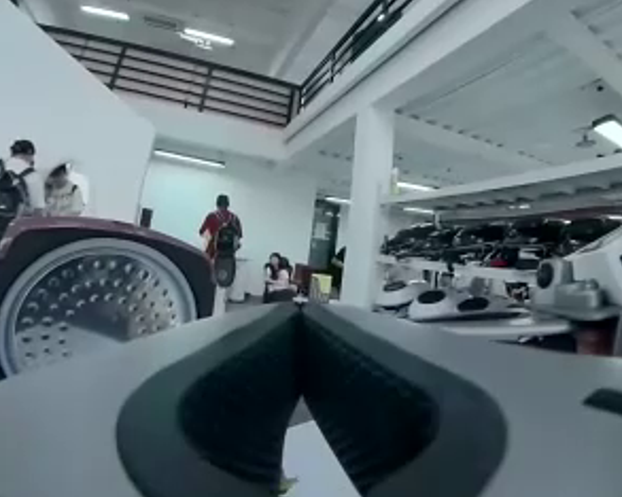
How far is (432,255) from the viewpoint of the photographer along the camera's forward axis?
6.419ft

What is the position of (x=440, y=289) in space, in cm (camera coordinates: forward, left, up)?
(208.1, -82.7, -29.0)

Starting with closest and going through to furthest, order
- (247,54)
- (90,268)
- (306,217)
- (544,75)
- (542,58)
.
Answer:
(90,268) → (542,58) → (544,75) → (306,217) → (247,54)

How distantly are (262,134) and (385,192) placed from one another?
274.2 cm

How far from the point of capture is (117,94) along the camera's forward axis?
153.11 inches

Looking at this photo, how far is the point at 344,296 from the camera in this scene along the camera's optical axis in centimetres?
269.0

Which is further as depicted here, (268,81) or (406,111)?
(268,81)

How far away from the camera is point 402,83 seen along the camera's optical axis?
2.039 m

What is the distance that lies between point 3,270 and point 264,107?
504.1 cm

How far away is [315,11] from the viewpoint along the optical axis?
4436 mm

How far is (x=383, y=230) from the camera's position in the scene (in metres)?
2.475

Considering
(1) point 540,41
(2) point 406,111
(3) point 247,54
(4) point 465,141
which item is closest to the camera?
(1) point 540,41

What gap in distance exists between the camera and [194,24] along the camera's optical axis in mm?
6189

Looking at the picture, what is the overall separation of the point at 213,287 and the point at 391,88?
225.2 cm

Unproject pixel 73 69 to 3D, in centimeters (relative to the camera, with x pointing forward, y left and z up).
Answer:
(232.0, 235.5, 160.3)

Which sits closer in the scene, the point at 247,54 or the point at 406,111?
the point at 406,111

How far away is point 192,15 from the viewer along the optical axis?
5.826 m

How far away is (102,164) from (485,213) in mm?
3345

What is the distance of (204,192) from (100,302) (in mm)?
5385

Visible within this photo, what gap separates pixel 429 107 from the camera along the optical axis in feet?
9.529

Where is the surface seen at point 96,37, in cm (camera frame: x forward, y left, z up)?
(360.6, 337.7, 306.0)

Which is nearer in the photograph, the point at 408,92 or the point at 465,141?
the point at 408,92

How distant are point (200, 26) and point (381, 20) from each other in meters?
5.779
